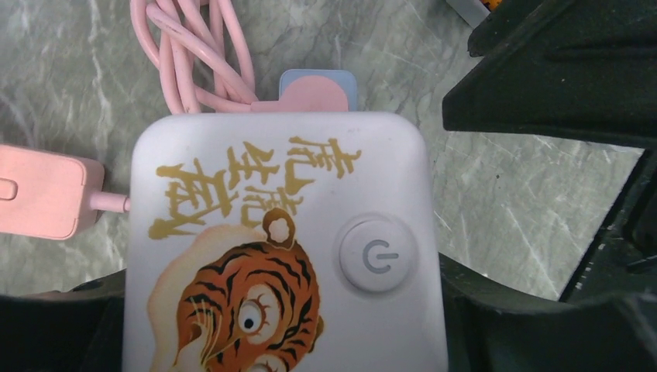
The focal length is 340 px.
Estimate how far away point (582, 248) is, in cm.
27.6
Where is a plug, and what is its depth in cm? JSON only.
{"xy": [53, 198], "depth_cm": 17.1}
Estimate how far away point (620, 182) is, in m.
0.279
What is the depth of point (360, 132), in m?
0.062
